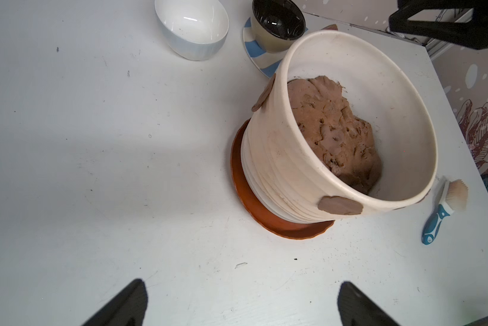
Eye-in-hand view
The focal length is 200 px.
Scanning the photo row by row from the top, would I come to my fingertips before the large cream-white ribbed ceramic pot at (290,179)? No.
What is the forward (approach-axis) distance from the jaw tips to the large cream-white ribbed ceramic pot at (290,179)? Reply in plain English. The fingertips would draw level with the large cream-white ribbed ceramic pot after a forward move of 4.7 in.
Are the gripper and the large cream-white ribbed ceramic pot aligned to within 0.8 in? no
